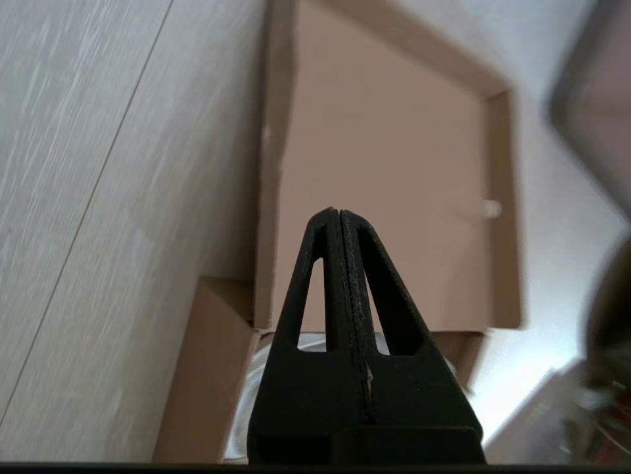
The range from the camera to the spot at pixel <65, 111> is 0.27 meters.
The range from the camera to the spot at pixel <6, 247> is 0.27 meters.
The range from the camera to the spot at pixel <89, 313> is 0.30 meters.
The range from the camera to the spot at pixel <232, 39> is 0.33 meters.
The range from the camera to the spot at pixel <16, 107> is 0.26 meters.
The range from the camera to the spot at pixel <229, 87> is 0.33 meters.
